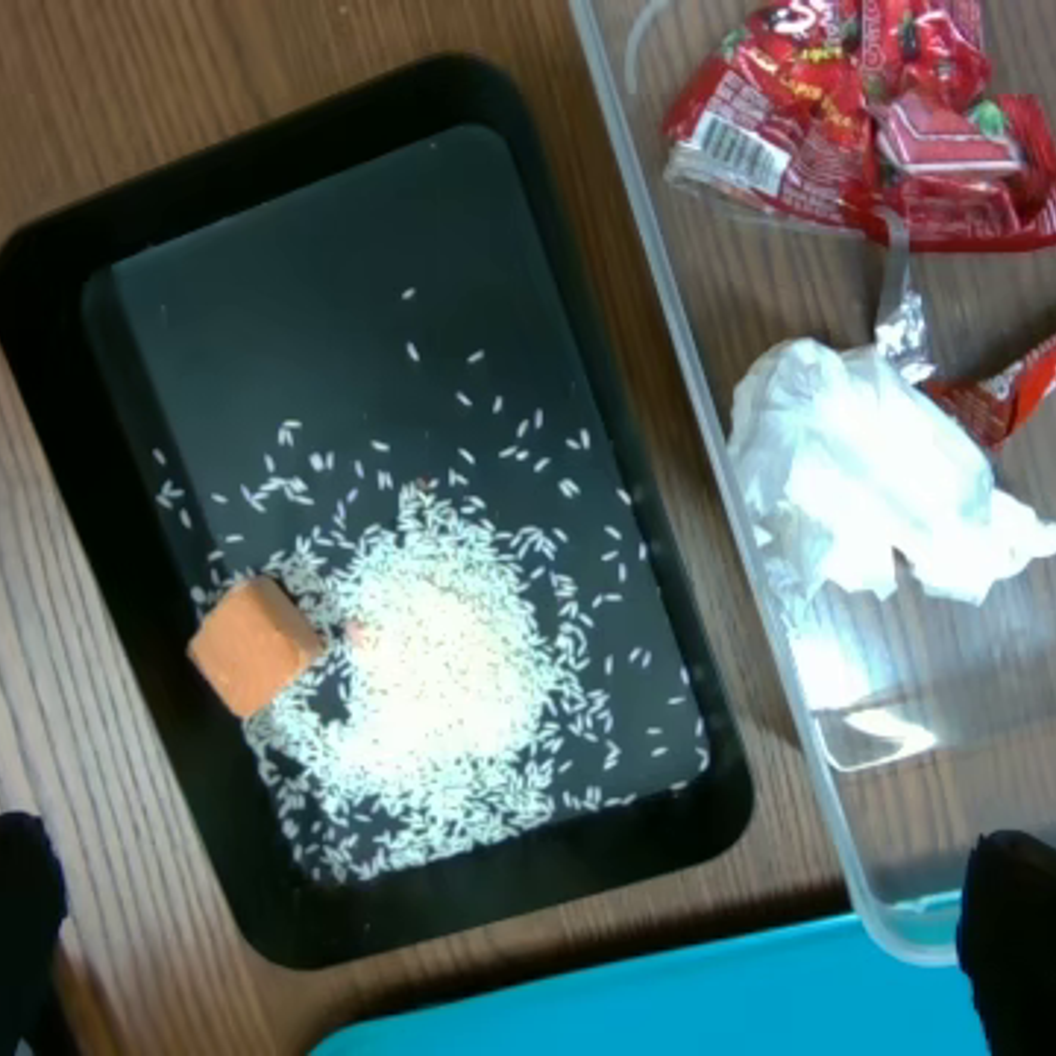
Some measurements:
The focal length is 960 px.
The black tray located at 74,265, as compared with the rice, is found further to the left in the image.
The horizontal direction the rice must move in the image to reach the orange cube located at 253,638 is left.
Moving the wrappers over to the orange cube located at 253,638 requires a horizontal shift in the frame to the left.
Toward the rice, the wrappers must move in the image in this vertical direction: down.
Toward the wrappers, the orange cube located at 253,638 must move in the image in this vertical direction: up.
